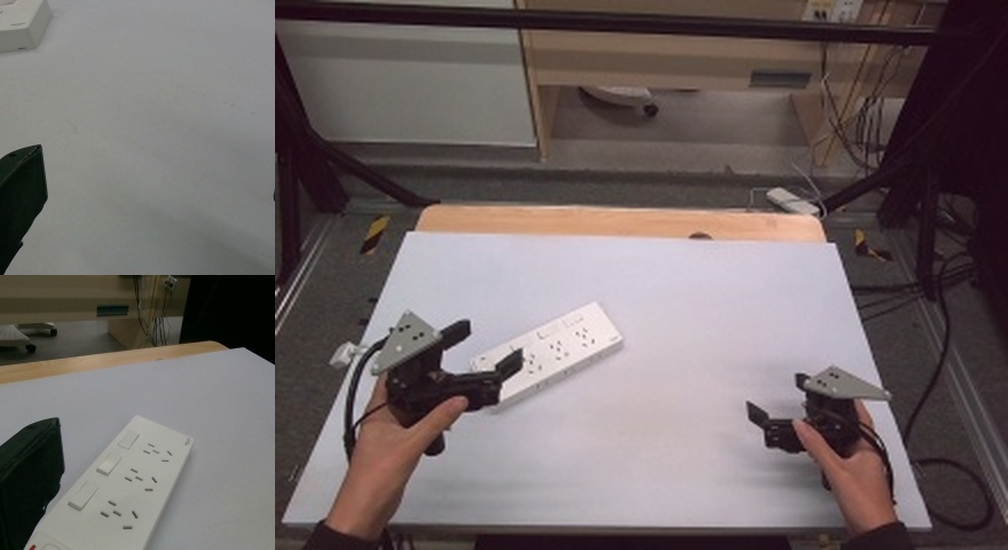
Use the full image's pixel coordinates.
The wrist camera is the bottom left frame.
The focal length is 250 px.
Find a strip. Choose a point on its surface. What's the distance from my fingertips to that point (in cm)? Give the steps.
Where the fingertips would meet: at (168, 429), depth: about 11.4 cm
Strip: at (126, 486), depth: about 24.5 cm
Forward = object depth - fingertip depth = 24.5 - 11.4 = 13.1 cm
Right of the fingertips: about -3.0 cm
Down from the fingertips: about 6.5 cm
Total distance = sqrt(forward^2 + right^2 + down^2) = sqrt(13.1^2 + (-3.0)^2 + 6.5^2) = 14.9 cm
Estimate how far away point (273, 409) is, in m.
0.45
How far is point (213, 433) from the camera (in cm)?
36.8
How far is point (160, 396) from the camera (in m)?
0.42
